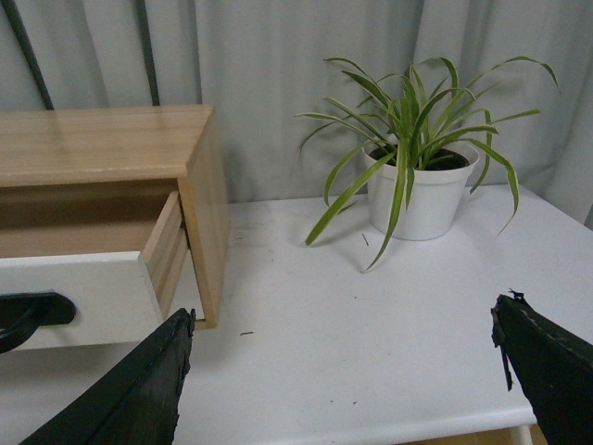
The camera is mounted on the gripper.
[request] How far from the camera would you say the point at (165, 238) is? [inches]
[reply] Looks like 11.8 inches.
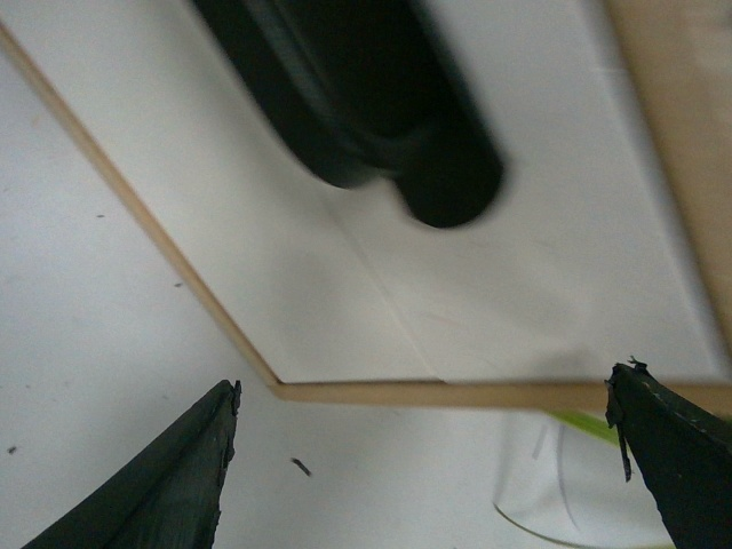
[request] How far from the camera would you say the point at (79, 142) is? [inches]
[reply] Looks like 7.8 inches.
